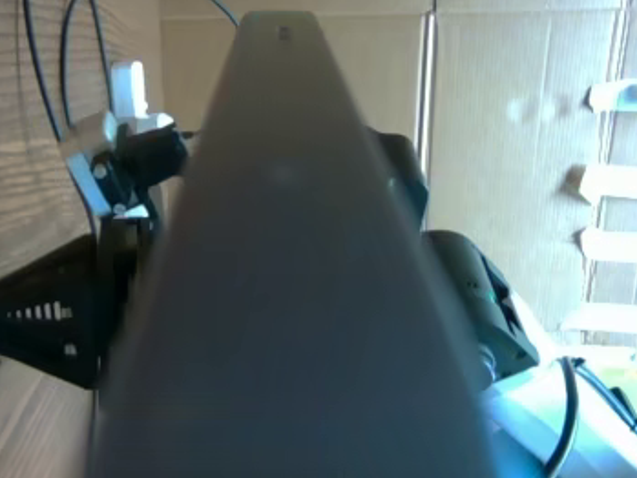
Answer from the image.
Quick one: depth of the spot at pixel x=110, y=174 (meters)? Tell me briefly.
The spot at pixel x=110, y=174 sits 0.245m from the camera.
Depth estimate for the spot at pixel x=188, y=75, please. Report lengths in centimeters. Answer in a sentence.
The camera sees the spot at pixel x=188, y=75 at a depth of 100.5cm.
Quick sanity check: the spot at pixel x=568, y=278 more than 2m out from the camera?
nope
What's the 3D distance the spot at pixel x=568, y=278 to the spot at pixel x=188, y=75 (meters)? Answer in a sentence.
The segment joining the spot at pixel x=568, y=278 and the spot at pixel x=188, y=75 has a length of 0.781m.
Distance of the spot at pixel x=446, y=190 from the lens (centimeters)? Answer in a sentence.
From the viewpoint of this photo, the spot at pixel x=446, y=190 is 109.9cm away.
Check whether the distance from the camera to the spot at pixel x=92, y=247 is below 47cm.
yep
